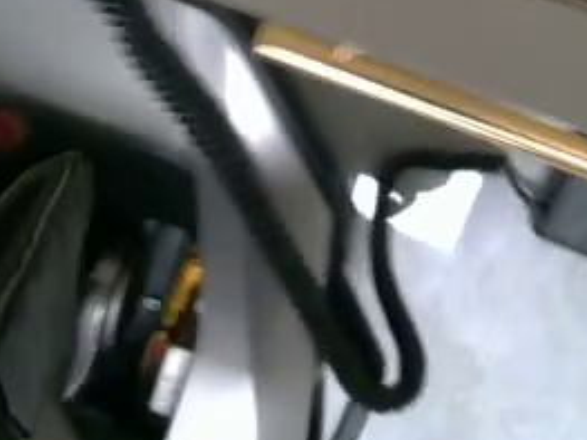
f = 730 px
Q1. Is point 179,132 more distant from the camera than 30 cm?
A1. yes

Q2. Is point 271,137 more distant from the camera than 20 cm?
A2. yes

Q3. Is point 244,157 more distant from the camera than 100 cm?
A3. no

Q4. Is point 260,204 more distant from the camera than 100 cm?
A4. no

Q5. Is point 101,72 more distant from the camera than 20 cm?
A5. yes

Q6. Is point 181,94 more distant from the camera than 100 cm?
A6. no

